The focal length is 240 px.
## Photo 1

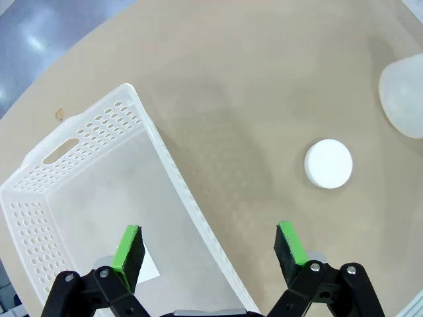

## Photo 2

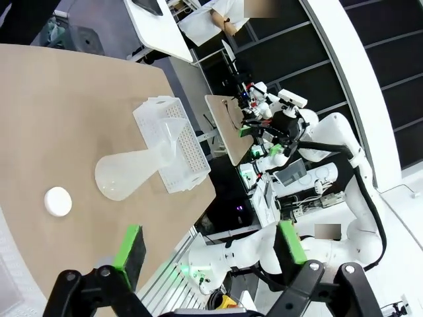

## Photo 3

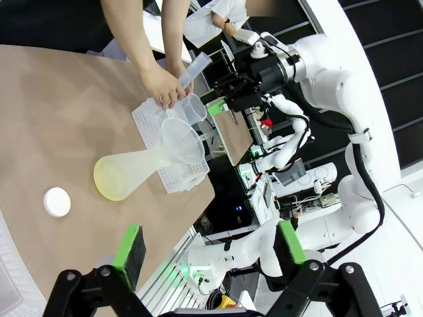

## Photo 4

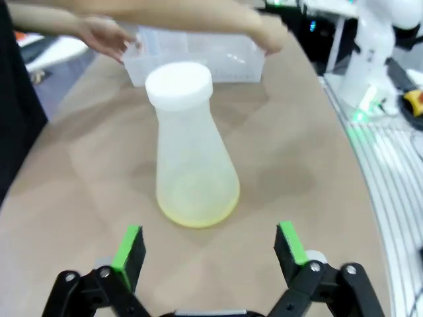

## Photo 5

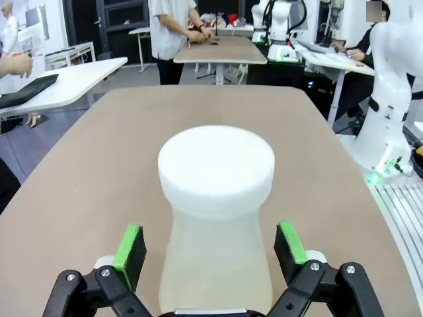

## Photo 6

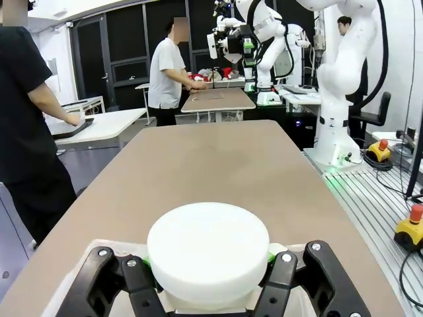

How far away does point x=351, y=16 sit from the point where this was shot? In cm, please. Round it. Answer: 65
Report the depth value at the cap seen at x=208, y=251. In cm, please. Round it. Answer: 9
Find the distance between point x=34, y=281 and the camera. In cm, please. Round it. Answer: 28
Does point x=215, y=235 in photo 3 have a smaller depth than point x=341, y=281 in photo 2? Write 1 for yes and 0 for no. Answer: 0
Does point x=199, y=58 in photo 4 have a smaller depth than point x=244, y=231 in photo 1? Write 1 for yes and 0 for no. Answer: 0
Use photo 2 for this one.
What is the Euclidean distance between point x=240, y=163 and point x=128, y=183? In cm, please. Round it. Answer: 158
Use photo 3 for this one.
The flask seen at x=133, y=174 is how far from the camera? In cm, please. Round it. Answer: 46
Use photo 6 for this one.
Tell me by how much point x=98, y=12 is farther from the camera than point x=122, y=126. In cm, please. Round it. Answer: 274
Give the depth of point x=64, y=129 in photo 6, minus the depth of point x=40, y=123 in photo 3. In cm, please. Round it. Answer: 75
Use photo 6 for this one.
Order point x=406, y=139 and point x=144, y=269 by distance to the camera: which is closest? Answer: point x=144, y=269
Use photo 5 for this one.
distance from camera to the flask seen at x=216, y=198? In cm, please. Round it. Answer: 9
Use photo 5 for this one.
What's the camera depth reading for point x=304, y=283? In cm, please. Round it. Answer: 8
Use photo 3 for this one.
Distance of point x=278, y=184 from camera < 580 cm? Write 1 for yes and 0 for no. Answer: 1
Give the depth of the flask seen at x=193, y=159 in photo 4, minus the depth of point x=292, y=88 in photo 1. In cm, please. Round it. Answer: -5
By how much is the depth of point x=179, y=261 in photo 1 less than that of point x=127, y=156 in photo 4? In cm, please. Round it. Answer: 11
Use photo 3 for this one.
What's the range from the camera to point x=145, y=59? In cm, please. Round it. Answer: 51
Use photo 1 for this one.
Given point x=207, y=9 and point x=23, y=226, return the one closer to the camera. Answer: point x=23, y=226
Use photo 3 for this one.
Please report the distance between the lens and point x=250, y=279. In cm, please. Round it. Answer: 341
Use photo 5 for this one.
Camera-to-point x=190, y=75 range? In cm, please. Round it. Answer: 354
